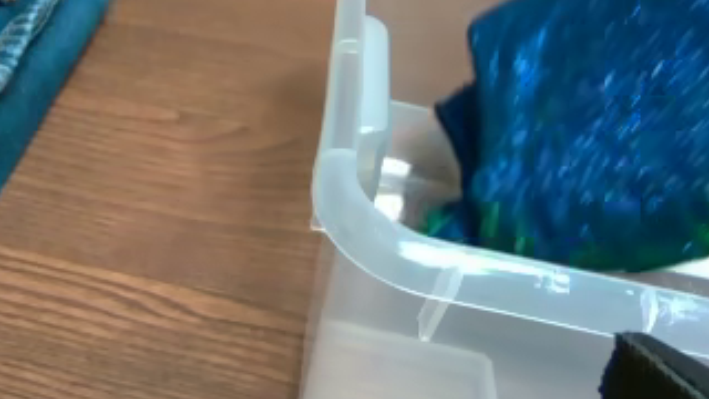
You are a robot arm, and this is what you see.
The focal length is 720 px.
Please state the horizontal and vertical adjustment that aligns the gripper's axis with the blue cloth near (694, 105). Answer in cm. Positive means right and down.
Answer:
[+14.8, +3.3]
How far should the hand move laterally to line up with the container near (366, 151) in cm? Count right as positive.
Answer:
+2.9
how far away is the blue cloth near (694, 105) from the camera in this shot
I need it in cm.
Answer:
24.0
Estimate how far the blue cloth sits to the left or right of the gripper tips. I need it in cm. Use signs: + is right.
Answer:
+14.8
